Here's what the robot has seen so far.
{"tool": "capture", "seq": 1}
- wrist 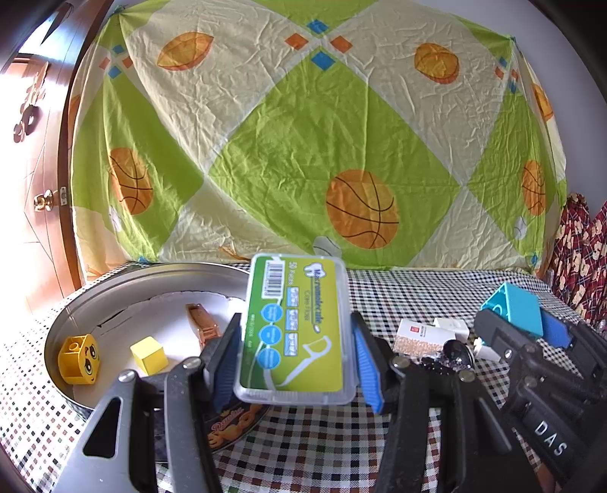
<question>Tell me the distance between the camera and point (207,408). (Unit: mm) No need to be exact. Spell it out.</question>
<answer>sixty-three millimetres</answer>
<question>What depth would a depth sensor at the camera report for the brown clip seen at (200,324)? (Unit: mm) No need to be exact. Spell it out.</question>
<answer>two hundred twenty-seven millimetres</answer>
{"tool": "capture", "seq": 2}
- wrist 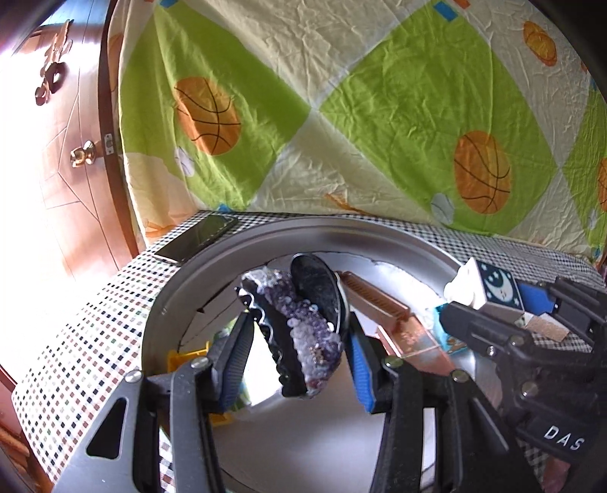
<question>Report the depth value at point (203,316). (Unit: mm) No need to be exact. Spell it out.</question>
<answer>two hundred five millimetres</answer>
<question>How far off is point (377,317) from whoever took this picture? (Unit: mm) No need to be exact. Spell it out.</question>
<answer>one hundred eighty millimetres</answer>
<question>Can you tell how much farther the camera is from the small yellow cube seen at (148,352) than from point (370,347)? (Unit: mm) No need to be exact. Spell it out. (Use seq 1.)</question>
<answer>ninety-four millimetres</answer>
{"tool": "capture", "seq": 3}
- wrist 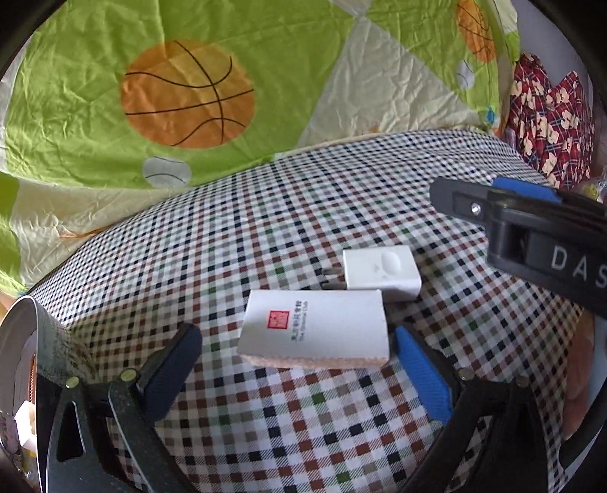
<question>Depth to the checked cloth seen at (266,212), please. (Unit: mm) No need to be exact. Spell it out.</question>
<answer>two hundred twenty-seven millimetres</answer>
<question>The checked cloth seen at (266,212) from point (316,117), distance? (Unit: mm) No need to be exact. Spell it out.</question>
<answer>one hundred sixty-nine millimetres</answer>
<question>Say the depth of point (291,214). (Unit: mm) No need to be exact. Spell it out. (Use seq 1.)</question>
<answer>four hundred forty-four millimetres</answer>
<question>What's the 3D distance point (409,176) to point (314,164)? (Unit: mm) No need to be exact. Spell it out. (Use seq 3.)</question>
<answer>one hundred twenty-three millimetres</answer>
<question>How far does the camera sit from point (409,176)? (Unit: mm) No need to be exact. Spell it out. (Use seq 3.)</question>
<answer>two hundred forty-three millimetres</answer>
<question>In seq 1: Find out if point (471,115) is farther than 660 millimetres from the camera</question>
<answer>no</answer>
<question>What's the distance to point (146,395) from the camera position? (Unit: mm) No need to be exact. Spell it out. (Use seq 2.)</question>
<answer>fifty-eight millimetres</answer>
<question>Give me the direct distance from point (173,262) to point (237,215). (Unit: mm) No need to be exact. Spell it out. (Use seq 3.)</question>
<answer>eighty-one millimetres</answer>
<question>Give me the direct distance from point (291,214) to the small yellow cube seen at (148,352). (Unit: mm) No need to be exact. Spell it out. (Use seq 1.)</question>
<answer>three hundred forty-six millimetres</answer>
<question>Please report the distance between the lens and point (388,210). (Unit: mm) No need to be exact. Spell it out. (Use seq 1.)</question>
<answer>four hundred twenty-seven millimetres</answer>
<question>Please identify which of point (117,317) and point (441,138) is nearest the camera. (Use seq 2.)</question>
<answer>point (117,317)</answer>
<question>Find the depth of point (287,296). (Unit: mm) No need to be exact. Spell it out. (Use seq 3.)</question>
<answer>one hundred twenty-seven millimetres</answer>
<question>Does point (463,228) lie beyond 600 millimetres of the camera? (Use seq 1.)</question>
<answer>no</answer>
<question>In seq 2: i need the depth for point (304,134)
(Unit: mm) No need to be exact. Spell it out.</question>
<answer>three hundred fifty-two millimetres</answer>
